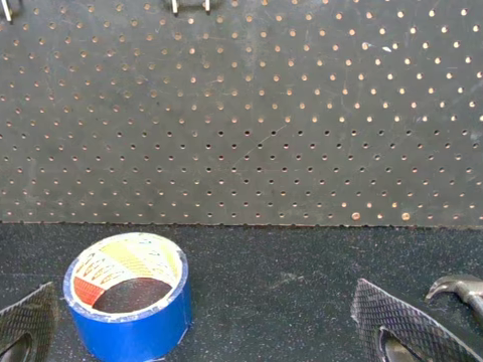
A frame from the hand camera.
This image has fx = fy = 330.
[request] Which way, left or right, would the tape roll located at column 128, row 296 travel in the picture if someone kicked it straight at the hammer located at column 479, row 295?
[reply] right
[request] Which way should the camera turn, right or left, for the hammer located at column 479, row 295 to still be visible after whatever is at the centre of the current view has left the frame?
[reply] right
[request] Moving the tape roll located at column 128, row 296 away from the photo's centre by pulling: which side is the puller on, left or right?
[reply] left
